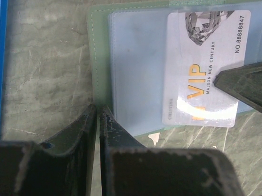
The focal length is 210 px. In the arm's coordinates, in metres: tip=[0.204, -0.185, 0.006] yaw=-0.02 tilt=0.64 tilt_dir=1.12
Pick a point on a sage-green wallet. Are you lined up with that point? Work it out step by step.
Sage-green wallet: at (100, 49)
Where the gripper would land if it went straight down: (96, 105)
Error right in the picture ~ 0.002 m
Error up in the picture ~ 0.043 m
Picture right, in the arm's axes = (cos(yaw), sin(yaw)) = (cos(-0.02), sin(-0.02)) = (1.000, -0.020)
Picture up, in the arm's axes = (-sin(yaw), cos(yaw)) = (0.020, 1.000)
Move = error right * picture right + error up * picture up = 0.002 * (1.000, -0.020) + 0.043 * (0.020, 1.000) = (0.003, 0.043) m
New position = tip + move = (0.204, -0.185) + (0.003, 0.043) = (0.207, -0.142) m
Distance to move = sqrt(0.003**2 + 0.043**2) = 0.043 m
Lined up (within 0.02 m)? 0.043 >= 0.02, so no
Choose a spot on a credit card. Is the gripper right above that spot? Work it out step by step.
Credit card: at (200, 63)
Where the gripper would land if it went straight down: (96, 105)
Error right in the picture ~ 0.070 m
Error up in the picture ~ 0.032 m
Picture right, in the arm's axes = (cos(yaw), sin(yaw)) = (cos(-0.02), sin(-0.02)) = (1.000, -0.020)
Picture up, in the arm's axes = (-sin(yaw), cos(yaw)) = (0.020, 1.000)
Move = error right * picture right + error up * picture up = 0.070 * (1.000, -0.020) + 0.032 * (0.020, 1.000) = (0.071, 0.031) m
New position = tip + move = (0.204, -0.185) + (0.071, 0.031) = (0.275, -0.154) m
Distance to move = sqrt(0.071**2 + 0.031**2) = 0.077 m
Lined up (within 0.02 m)? 0.077 >= 0.02, so no
